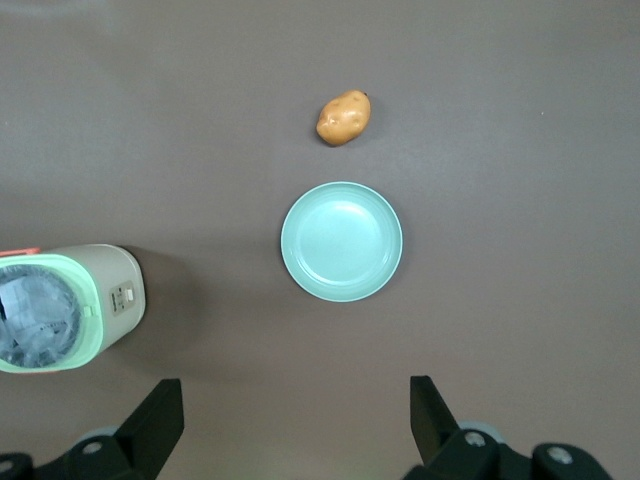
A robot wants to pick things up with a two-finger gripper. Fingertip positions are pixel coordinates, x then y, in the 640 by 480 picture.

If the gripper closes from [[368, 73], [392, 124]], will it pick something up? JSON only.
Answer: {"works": false, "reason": "misses"}

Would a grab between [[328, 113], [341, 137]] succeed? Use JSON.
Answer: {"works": false, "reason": "too_narrow"}

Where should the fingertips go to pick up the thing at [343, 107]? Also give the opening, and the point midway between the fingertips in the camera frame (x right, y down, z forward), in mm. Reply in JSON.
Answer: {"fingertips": [[330, 96], [358, 144]], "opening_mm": 85, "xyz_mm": [32, -189, 606]}

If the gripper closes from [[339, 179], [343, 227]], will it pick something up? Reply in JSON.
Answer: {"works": true}

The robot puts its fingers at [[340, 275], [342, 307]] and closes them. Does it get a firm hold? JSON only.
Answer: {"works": true}

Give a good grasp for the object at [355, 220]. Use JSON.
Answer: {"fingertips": [[313, 185], [340, 230]]}

